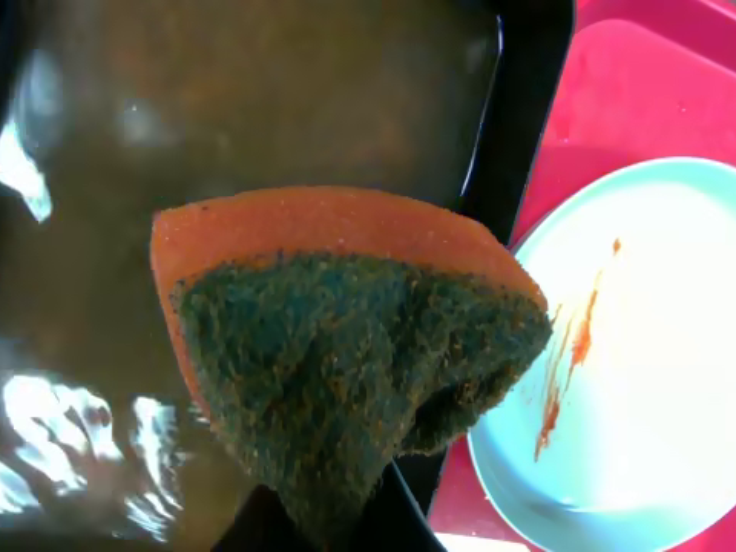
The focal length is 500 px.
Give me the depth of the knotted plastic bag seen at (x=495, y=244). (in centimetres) I can't spot any knotted plastic bag.
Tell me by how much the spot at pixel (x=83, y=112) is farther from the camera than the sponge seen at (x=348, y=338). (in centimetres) Just about 9.6 centimetres.
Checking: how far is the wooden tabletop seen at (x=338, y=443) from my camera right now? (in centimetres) I can't find the wooden tabletop in this picture.
